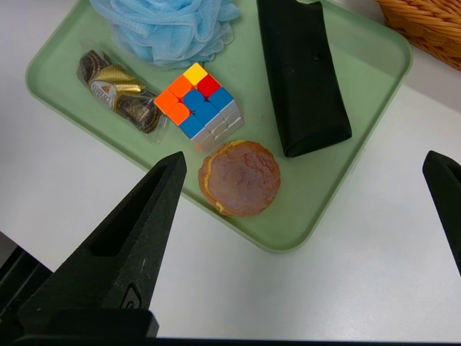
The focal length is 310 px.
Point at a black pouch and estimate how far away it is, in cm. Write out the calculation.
Position in the image: (313, 124)
Edge pixels: (268, 80), (332, 64)
Apparent span = sqrt((332 - 268)^2 + (80 - 64)^2) = 66 px
True span: about 6.6 cm
Distance from the camera = focal length * true span / apparent span = 310 * 6.6 / 66 = 31.0 cm
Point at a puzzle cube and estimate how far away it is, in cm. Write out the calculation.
Position in the image: (196, 102)
Edge pixels: (174, 81), (228, 136)
Apparent span = sqrt((228 - 174)^2 + (136 - 81)^2) = 77 px
True span: about 7.4 cm
Distance from the camera = focal length * true span / apparent span = 310 * 7.4 / 77 = 29.8 cm
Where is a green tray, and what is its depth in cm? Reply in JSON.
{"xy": [371, 51], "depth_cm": 34.4}
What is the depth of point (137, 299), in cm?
7.8
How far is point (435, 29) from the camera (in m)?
0.260
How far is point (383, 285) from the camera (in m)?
0.297
